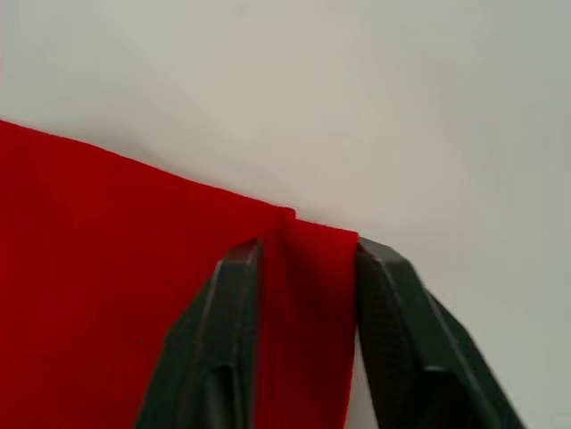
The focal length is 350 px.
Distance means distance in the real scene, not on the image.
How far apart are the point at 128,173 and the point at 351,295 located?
0.078 metres

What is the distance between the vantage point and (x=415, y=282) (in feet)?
0.225

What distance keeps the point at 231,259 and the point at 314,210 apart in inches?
1.51

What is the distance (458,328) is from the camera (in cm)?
6.2

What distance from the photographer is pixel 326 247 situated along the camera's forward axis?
8.9 centimetres

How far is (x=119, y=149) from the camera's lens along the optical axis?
117 millimetres

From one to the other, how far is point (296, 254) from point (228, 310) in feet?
0.112

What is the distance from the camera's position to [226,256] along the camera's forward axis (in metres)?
0.079

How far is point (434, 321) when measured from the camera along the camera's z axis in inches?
2.44

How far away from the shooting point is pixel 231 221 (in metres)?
0.104

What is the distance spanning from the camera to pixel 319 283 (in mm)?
89

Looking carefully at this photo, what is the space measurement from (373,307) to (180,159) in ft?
0.252

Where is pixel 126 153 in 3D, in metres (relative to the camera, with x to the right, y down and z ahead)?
(-0.053, -0.019, 0.117)

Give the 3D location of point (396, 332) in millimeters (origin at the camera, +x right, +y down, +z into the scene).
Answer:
(20, 22, 64)

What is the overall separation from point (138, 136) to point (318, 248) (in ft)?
0.242

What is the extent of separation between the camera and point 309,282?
91mm

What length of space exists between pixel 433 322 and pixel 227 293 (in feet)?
0.125

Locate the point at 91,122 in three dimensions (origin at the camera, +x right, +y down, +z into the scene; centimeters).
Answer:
(-6.7, -3.0, 12.1)
